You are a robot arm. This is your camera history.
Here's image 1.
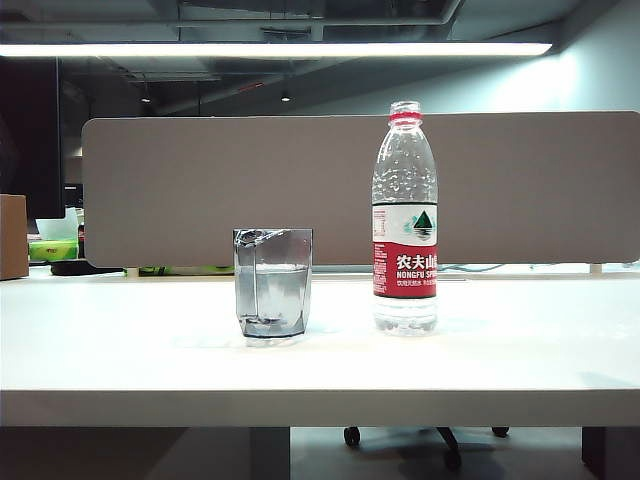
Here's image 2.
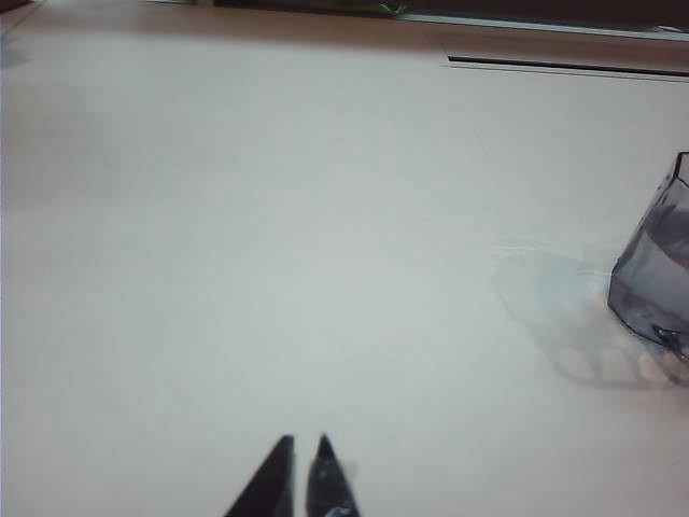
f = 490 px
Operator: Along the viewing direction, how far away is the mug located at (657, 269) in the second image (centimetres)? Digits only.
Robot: 28.5
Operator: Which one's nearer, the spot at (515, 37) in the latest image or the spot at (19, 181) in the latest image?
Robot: spot at (19, 181) in the latest image
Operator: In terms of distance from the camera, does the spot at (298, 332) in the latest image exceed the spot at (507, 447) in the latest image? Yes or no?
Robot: Yes.
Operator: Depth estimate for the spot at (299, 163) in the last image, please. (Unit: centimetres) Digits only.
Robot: 42.9
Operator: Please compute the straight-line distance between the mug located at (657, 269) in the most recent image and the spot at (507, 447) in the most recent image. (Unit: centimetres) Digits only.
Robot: 13.6
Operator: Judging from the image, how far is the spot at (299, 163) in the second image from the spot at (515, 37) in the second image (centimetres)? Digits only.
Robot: 45.4
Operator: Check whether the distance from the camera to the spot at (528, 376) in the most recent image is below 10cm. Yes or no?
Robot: No.
